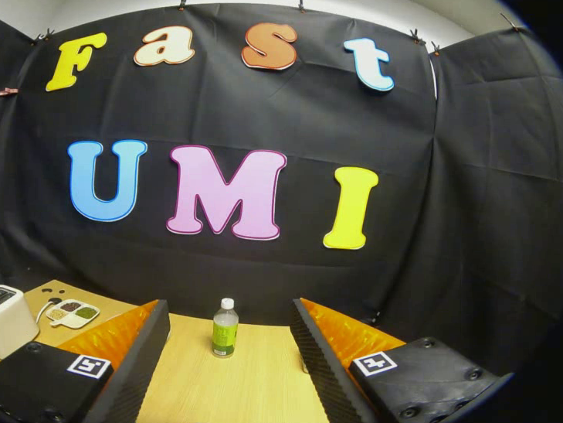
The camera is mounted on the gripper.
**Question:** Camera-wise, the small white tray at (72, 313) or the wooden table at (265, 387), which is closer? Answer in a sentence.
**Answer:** The wooden table is nearer the lens.

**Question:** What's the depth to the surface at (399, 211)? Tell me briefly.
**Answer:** Close to 84.7cm.

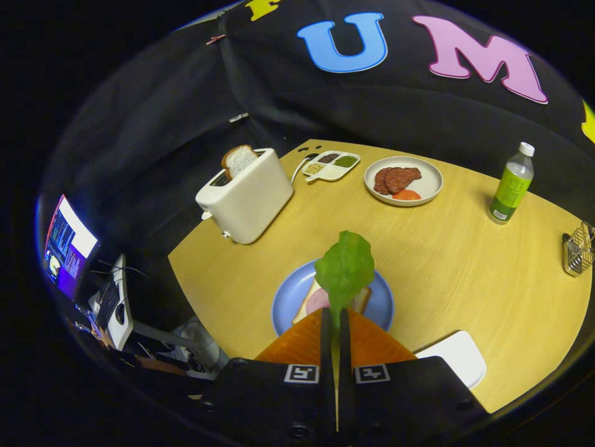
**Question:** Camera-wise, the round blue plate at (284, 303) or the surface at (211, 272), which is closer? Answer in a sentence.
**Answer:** The round blue plate at (284, 303) is nearer the lens.

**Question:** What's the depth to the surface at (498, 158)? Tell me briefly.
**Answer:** Close to 34.0cm.

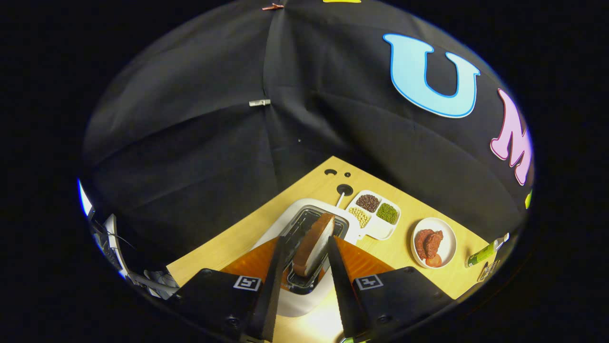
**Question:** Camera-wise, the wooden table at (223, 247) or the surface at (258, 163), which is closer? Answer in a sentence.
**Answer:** The wooden table at (223, 247) is nearer the lens.

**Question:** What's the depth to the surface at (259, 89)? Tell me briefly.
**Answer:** Close to 59.0cm.

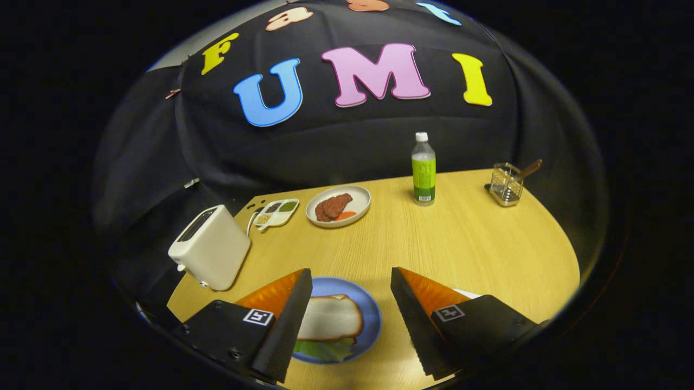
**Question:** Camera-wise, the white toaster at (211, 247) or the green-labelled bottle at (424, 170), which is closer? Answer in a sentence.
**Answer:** The white toaster is nearer the lens.

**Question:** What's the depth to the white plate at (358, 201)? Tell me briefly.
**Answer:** Close to 56.5cm.

